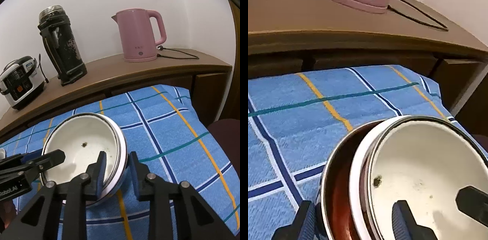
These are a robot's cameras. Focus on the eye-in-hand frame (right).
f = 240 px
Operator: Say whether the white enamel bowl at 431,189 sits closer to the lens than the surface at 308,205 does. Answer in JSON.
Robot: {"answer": false}
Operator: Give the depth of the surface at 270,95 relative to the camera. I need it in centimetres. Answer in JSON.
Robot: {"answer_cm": 22.9}
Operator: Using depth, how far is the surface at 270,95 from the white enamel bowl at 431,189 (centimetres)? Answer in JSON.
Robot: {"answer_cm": 17.7}
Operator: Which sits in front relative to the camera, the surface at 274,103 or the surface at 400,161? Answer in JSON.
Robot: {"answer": "surface at 400,161"}
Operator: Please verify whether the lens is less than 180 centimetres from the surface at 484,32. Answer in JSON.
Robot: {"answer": true}
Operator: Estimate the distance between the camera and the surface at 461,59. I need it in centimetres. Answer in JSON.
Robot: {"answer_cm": 61.7}
